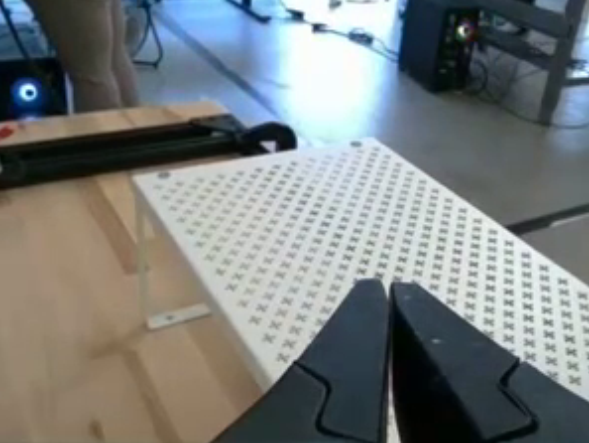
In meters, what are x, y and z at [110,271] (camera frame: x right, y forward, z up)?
(-0.169, 0.609, -0.045)

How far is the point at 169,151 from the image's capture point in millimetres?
798

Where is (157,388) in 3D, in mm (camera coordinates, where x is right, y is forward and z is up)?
(-100, 490, -123)

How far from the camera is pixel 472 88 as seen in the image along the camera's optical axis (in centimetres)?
370.7

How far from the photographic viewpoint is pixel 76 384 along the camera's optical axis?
49.0cm

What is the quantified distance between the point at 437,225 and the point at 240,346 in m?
0.178

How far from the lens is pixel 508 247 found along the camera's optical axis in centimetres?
43.1

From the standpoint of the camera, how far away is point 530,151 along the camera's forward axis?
3.007 m

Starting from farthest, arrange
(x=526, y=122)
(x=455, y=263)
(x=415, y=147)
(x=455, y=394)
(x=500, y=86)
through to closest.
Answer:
(x=500, y=86), (x=526, y=122), (x=415, y=147), (x=455, y=263), (x=455, y=394)

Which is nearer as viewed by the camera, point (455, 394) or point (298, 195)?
point (455, 394)

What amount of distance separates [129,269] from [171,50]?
3478 mm

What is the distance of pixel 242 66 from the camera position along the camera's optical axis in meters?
3.728

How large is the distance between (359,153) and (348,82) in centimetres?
319.3

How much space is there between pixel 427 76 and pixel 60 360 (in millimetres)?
3374

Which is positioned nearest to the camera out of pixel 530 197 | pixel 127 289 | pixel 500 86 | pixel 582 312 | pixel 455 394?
pixel 455 394

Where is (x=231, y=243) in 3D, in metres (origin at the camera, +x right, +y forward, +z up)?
(-0.039, 0.414, -0.013)

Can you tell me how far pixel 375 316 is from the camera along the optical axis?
89mm

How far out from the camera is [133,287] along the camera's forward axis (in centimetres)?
59.1

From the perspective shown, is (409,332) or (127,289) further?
(127,289)

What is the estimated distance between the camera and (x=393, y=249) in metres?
0.421

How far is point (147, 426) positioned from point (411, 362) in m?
0.410

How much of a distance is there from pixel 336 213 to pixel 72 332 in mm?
243

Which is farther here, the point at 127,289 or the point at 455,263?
the point at 127,289
